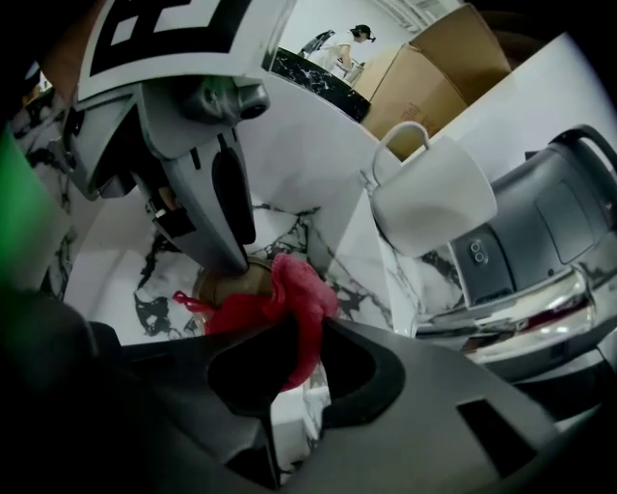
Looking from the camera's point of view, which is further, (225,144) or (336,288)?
(336,288)

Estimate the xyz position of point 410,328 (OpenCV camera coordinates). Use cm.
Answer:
(8.1, 6.8, 9.5)

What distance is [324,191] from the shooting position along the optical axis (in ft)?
0.695

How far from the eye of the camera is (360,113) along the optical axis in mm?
424

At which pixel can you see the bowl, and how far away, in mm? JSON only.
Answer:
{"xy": [223, 285], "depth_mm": 117}

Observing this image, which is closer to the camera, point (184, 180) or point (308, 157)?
point (184, 180)

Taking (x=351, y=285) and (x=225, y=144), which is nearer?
(x=225, y=144)

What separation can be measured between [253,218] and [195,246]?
7.8 cm

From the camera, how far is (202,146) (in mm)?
56

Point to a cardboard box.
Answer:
(435, 68)

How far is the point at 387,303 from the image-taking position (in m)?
0.097

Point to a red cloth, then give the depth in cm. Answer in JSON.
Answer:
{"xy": [288, 299], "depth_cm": 11.2}

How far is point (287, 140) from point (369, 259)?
15.5cm

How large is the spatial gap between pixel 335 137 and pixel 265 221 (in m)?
0.153

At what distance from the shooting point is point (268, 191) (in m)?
0.215

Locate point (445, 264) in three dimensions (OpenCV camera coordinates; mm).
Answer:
(145, 22, 122)

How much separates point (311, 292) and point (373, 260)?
59mm

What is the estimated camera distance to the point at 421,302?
0.401 feet

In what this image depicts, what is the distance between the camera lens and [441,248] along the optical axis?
0.428ft

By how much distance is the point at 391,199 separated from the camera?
4.34 inches
